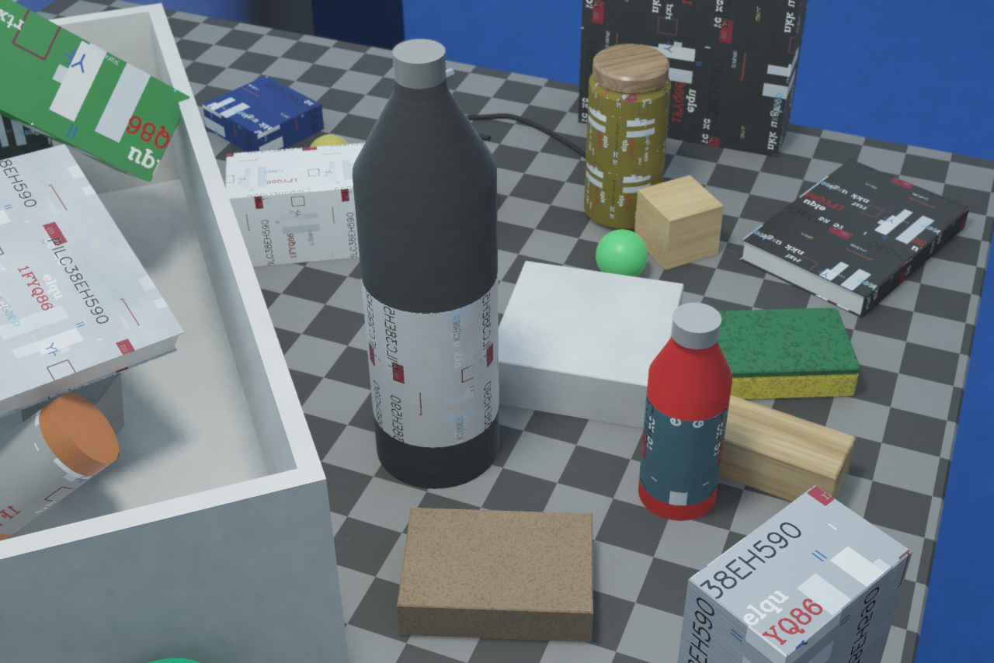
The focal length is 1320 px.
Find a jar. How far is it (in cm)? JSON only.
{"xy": [625, 131], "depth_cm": 108.5}
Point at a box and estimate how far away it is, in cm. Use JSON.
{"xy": [295, 203], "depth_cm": 108.2}
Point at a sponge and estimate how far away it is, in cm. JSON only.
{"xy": [788, 353], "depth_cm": 97.9}
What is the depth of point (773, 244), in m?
1.099
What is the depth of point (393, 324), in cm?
82.8
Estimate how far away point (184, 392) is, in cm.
98.8
